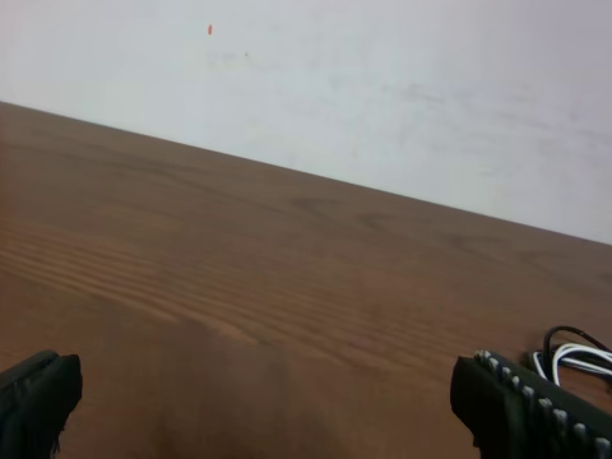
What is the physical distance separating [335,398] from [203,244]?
203 mm

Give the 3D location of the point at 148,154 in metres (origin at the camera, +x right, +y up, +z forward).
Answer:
(-0.220, 0.104, 0.560)

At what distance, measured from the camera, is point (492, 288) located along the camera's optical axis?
1.526 ft

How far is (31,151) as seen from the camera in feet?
1.64

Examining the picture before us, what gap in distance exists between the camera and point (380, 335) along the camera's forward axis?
0.36 metres

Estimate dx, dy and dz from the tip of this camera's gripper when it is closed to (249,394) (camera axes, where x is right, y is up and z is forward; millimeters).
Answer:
(-30, -79, 186)

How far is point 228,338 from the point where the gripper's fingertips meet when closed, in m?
0.23

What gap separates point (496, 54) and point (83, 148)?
546 millimetres

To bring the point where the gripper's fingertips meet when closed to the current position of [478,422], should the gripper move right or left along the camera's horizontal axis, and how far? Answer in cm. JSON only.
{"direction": "right", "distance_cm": 4.8}

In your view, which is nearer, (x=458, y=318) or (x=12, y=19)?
(x=458, y=318)

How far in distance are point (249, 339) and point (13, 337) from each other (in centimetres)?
16.8

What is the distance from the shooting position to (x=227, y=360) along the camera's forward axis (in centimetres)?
30.0

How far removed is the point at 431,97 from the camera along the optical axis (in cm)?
55.8

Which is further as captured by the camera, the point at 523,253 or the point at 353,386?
the point at 523,253

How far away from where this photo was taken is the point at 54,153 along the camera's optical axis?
50.6cm

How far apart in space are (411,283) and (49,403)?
0.39 meters

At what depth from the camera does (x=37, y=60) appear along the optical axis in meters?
0.58

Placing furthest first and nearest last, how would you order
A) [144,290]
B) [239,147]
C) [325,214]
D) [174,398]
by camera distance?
[239,147] > [325,214] > [144,290] > [174,398]

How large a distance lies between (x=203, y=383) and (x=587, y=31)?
0.57 meters

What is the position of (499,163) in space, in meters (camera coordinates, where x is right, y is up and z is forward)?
(0.264, 0.091, 0.594)

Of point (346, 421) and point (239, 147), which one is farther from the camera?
point (239, 147)

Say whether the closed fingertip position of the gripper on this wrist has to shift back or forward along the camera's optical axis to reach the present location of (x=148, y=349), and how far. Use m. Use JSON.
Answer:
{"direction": "forward", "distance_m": 0.196}

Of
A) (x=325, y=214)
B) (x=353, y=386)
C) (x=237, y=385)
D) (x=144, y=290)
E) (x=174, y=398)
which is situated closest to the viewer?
(x=174, y=398)

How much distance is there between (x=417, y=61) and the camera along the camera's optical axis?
0.54m

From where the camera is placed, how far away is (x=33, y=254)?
34.5 cm

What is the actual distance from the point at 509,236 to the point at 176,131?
0.50 metres

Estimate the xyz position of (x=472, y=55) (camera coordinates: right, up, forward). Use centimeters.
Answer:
(20.5, 21.6, 53.0)
